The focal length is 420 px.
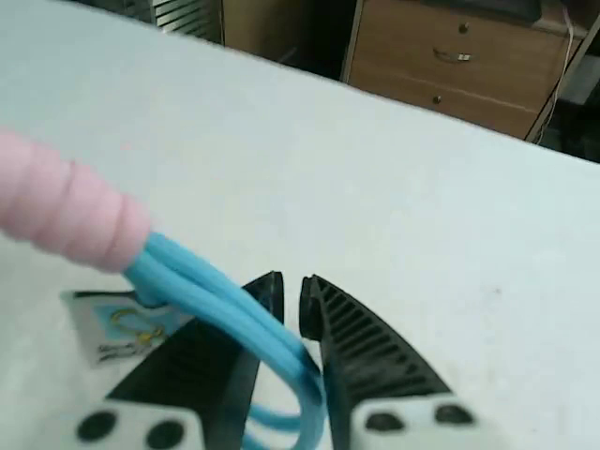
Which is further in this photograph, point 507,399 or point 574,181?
point 574,181

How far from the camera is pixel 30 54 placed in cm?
38.7

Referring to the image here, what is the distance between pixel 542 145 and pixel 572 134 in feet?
0.655

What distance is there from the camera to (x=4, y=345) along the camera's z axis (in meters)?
0.195

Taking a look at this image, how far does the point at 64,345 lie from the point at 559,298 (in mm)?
274

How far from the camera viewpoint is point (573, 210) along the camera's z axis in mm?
319

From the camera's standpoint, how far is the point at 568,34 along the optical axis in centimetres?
90.6

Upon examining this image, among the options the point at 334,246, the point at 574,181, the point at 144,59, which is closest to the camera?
the point at 334,246

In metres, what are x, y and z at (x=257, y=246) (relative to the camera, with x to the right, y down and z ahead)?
(-0.031, 0.013, 0.258)

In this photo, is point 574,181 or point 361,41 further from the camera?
point 361,41

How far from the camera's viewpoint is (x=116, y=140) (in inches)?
12.34

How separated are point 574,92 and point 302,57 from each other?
46.29 inches

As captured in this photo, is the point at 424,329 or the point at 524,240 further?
the point at 524,240

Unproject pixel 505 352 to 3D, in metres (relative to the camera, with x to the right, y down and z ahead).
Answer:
(0.106, 0.069, 0.227)

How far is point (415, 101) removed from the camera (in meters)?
1.119

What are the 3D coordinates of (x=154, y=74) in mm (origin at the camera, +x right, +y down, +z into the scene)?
(-141, -137, 386)

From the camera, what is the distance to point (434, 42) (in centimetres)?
100.8

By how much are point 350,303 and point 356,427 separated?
4.8 centimetres

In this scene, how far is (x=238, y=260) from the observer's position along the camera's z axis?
0.248 m

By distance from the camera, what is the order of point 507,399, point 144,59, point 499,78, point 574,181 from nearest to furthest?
point 507,399 → point 574,181 → point 144,59 → point 499,78

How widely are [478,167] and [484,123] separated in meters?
0.847

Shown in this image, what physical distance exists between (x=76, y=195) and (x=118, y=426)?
4.1 centimetres

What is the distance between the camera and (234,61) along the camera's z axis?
1.380 ft
